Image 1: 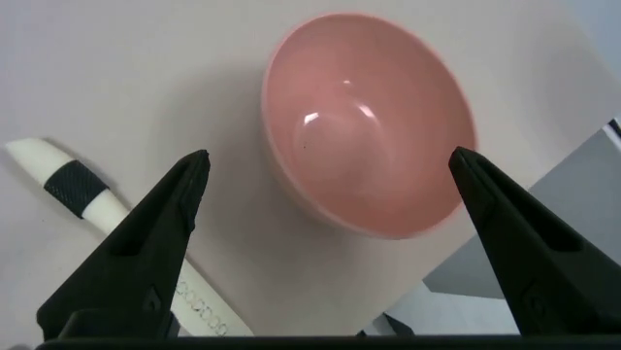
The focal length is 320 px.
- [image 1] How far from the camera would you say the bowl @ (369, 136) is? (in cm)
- Approx. 24.6 cm
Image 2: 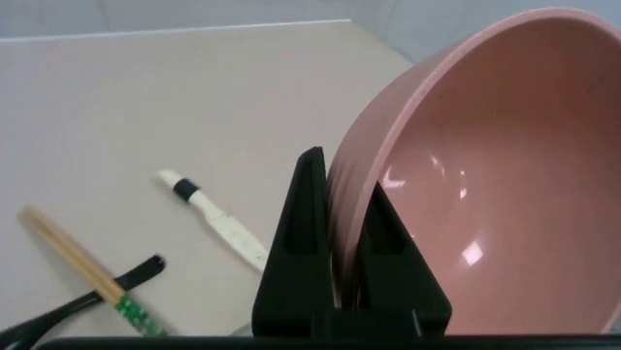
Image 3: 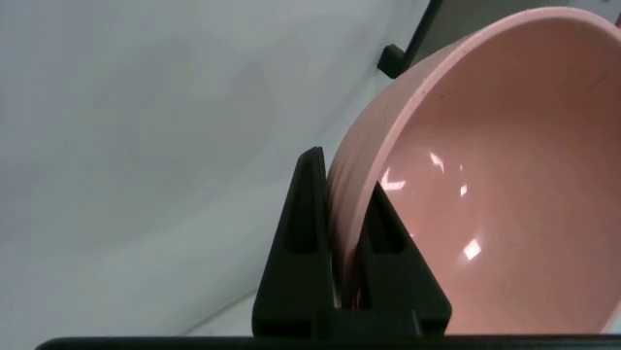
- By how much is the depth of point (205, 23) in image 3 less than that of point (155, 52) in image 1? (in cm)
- 5.4 cm
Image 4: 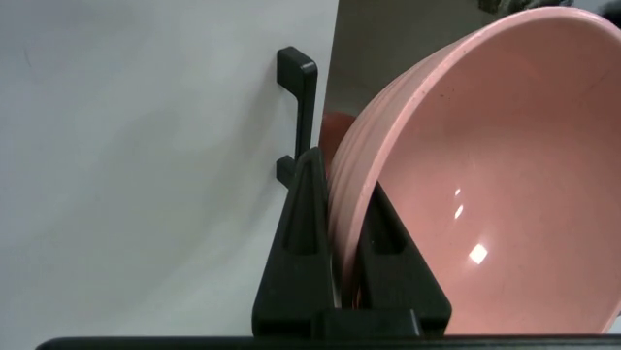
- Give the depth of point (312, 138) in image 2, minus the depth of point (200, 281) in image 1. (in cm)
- 30.9 cm
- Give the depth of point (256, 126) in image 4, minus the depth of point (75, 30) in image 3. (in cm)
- 6.9 cm
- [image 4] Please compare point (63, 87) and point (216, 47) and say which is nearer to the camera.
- Point (63, 87)
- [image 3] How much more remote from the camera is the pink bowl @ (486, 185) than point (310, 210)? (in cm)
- Approx. 6.8 cm
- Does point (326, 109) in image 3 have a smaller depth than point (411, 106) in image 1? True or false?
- False
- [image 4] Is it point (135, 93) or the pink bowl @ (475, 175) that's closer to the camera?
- Point (135, 93)
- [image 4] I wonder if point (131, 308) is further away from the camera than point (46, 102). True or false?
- True
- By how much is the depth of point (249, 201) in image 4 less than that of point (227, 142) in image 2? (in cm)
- 20.1 cm
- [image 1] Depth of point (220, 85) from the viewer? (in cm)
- Approx. 22.0 cm
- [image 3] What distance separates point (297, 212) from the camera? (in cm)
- Approx. 9.0 cm
